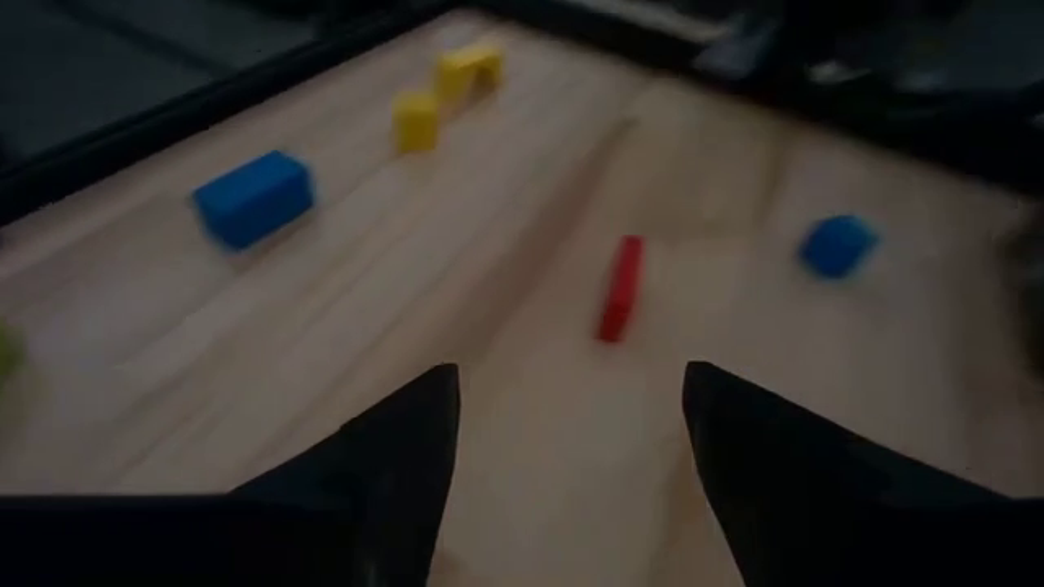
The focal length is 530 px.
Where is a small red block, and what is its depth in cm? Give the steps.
Location: (625, 278)
Edges: (611, 341), (635, 237)
Size in pixels = √((635 − 611)² + (341 − 237)²) = 107 px
Actual size ≈ 6.3 cm
Distance from the camera = focal length × actual size ÷ size in pixels = 530 × 6.3 ÷ 107 = 31.2 cm
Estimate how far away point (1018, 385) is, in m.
0.32
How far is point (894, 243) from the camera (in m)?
0.40
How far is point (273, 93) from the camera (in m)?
0.43
